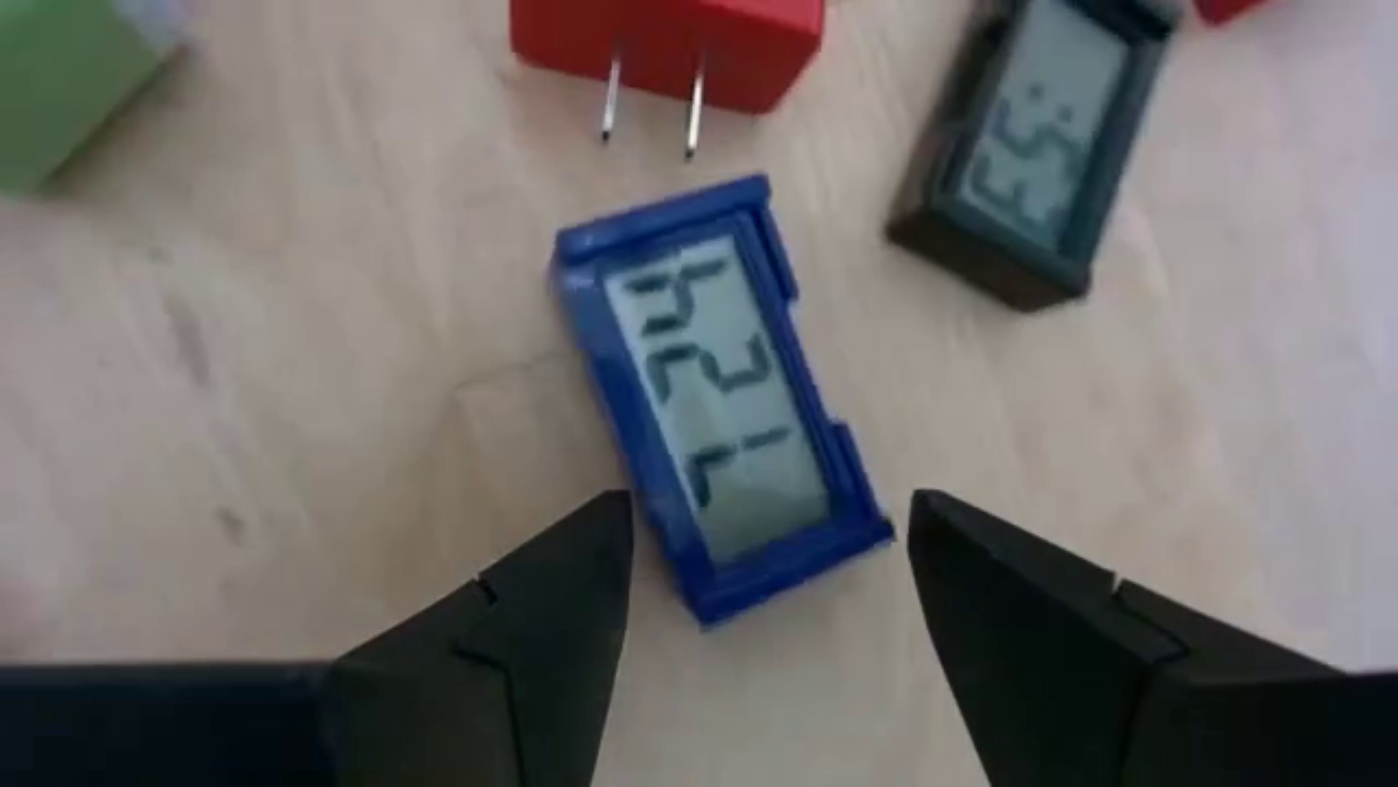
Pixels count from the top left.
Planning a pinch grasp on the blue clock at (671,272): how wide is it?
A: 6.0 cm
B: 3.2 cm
B
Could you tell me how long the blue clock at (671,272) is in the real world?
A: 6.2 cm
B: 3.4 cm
A
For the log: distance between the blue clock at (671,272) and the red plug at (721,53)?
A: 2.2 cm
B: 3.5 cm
B
